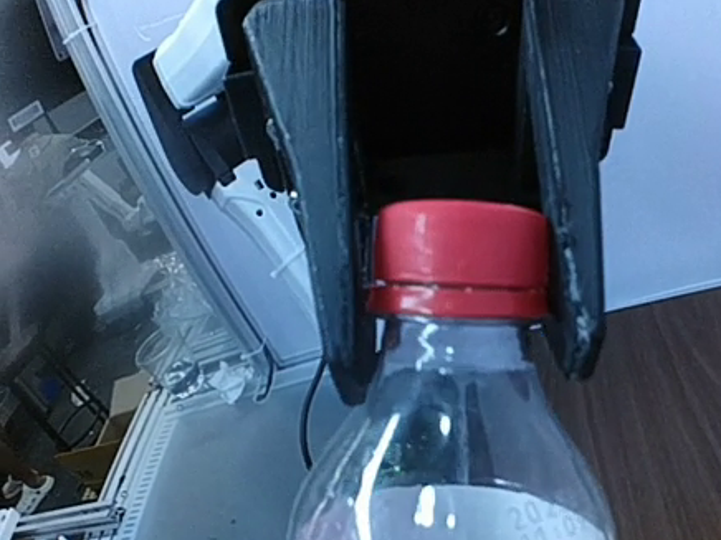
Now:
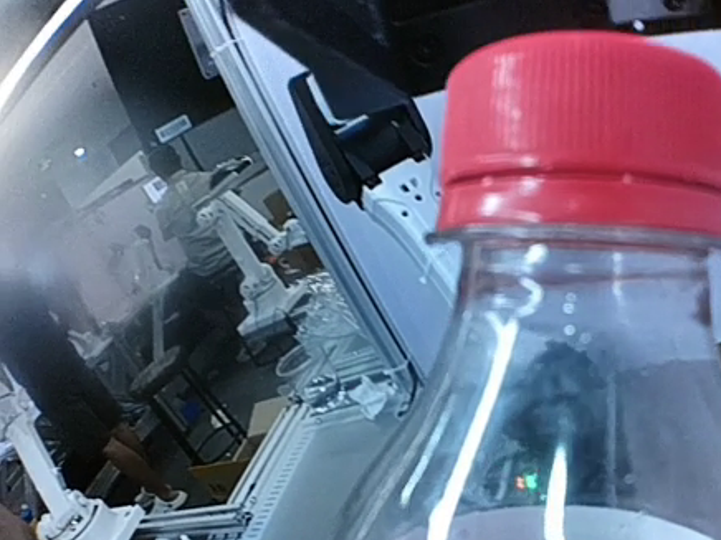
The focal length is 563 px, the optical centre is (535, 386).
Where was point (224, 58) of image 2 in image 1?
[76, 45]
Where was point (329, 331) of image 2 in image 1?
[185, 311]
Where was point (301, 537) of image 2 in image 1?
[175, 530]
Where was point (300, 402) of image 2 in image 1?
[160, 387]
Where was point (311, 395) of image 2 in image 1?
[171, 381]
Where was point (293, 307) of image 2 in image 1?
[148, 285]
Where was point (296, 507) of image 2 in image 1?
[167, 500]
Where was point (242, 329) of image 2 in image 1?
[98, 309]
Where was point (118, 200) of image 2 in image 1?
out of view
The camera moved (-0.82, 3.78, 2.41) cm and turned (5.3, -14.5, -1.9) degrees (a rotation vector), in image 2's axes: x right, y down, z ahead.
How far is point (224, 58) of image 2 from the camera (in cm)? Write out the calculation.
Match in image 1: (76, 45)
Lens distortion: too large to triangulate
Estimated depth ~ 48.7 cm
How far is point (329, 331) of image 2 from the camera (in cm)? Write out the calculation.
Match in image 1: (185, 311)
Lens distortion: too large to triangulate
Estimated depth ~ 94.0 cm
